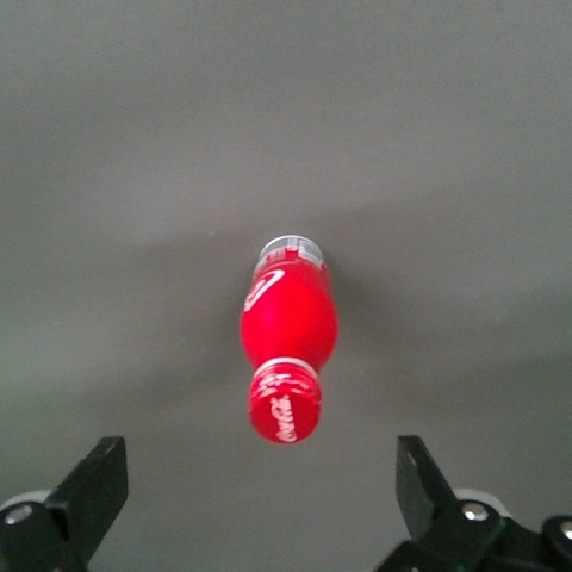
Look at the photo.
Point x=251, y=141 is 0.0 centimeters above the table.
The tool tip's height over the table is 20.7 centimeters.
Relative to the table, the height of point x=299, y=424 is 18.8 centimeters.
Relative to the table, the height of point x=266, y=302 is 12.7 centimeters.
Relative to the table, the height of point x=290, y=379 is 18.2 centimeters.
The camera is 33.7 centimeters above the table.
